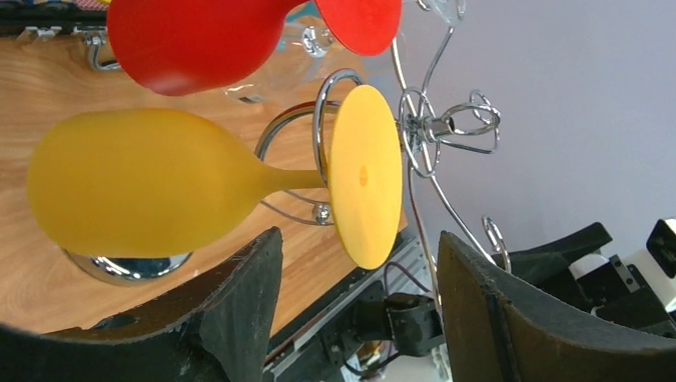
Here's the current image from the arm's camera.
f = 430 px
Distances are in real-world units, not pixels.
<question>What distance is there between the spot at (151, 271) and the spot at (6, 5)?</question>
<answer>~25.3 centimetres</answer>
<question>Who's farther from the camera here, the spot at (561, 167) or the spot at (387, 152)?</question>
<answer>The spot at (561, 167)</answer>
<question>Depth to the spot at (151, 271), please.</question>
<answer>~43.2 centimetres</answer>
